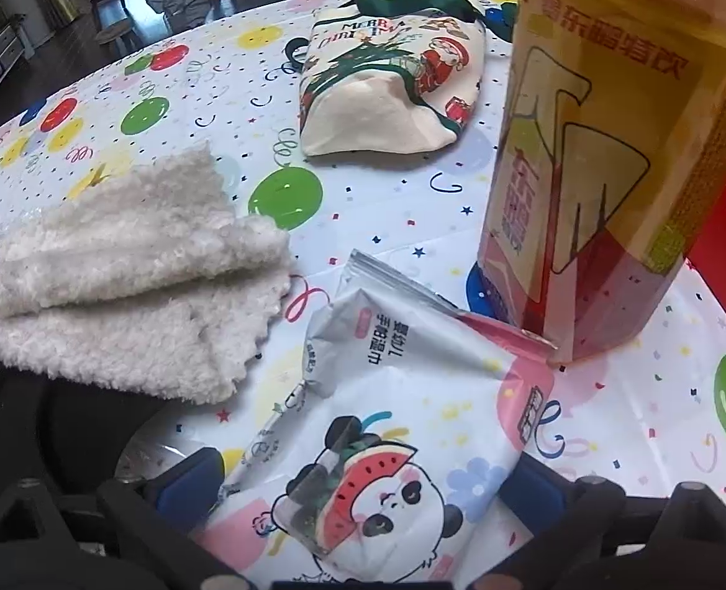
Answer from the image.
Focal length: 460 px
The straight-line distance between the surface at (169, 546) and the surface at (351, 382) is 8.2 centimeters.
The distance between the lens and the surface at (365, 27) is 27.8 centimeters.
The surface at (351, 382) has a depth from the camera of 13.5 centimeters.
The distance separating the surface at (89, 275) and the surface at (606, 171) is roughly 18.0 centimeters.
